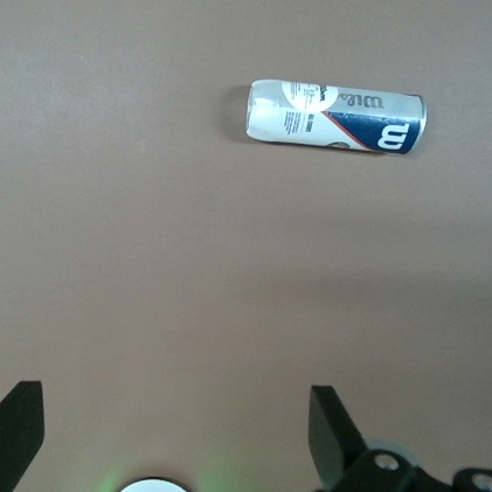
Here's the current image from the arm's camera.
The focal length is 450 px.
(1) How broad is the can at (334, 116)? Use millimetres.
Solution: 74
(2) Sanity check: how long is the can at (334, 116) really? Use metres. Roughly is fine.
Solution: 0.22
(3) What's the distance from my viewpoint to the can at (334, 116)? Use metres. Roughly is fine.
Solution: 0.54
